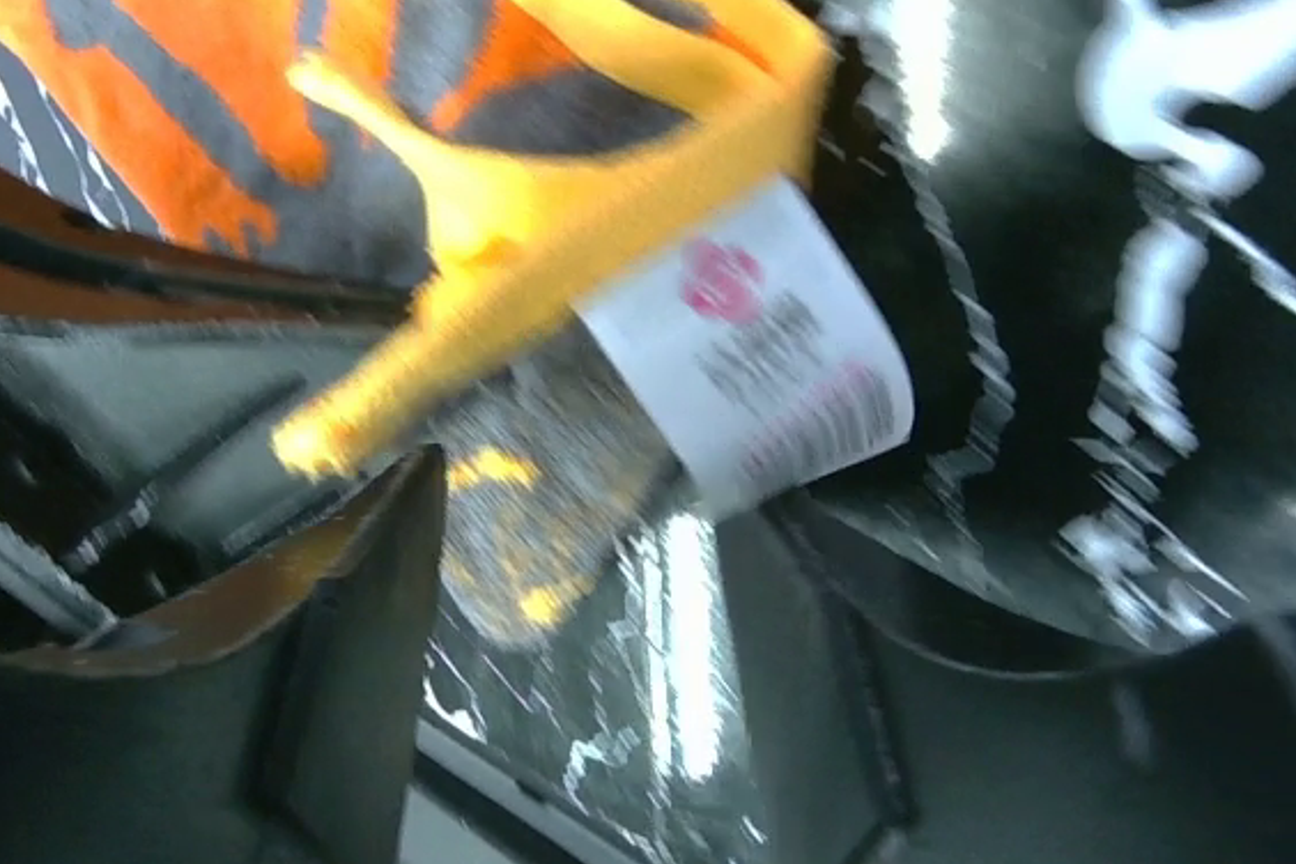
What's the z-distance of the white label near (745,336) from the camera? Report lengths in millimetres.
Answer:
109 mm, roughly.
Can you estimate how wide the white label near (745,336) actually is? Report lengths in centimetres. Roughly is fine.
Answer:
It's about 3 cm across.
